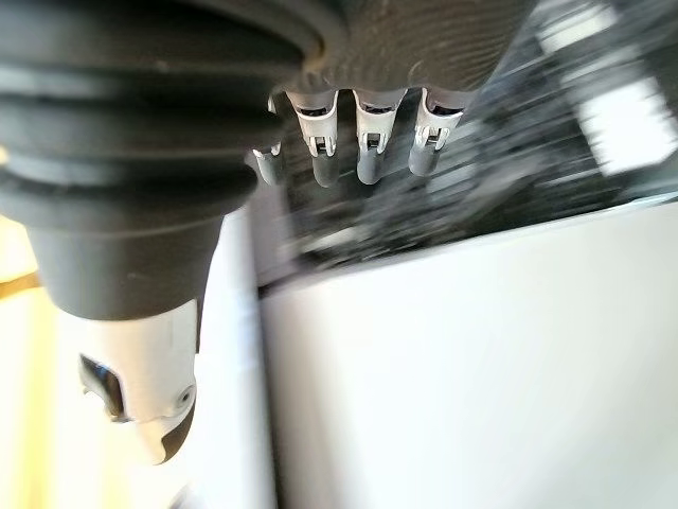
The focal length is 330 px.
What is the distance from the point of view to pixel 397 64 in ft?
0.24

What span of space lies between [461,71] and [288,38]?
47 mm

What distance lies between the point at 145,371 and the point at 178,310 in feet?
0.05

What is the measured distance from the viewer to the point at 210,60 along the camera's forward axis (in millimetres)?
45

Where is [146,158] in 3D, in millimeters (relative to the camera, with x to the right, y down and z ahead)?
(-24, -15, 46)

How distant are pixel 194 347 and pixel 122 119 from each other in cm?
5.3

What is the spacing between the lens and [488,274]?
1.168 ft

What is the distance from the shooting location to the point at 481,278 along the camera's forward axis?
352mm

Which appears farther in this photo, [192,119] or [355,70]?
[355,70]

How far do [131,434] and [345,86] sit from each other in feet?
0.31

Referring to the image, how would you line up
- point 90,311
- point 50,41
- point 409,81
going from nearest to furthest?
point 50,41, point 90,311, point 409,81

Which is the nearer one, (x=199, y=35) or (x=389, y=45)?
(x=199, y=35)

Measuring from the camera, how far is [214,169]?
56 millimetres

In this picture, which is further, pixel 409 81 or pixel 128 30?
pixel 409 81

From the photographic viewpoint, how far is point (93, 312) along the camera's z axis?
56 millimetres

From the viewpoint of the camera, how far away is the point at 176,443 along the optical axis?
3.50 inches

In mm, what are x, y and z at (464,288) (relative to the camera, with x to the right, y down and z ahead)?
(144, 20, 343)

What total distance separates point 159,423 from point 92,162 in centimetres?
6.1

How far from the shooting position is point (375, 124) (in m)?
0.15

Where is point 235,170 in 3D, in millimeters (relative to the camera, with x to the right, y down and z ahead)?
(-16, -18, 60)

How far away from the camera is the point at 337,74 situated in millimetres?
72

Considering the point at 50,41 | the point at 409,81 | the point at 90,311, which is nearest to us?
the point at 50,41
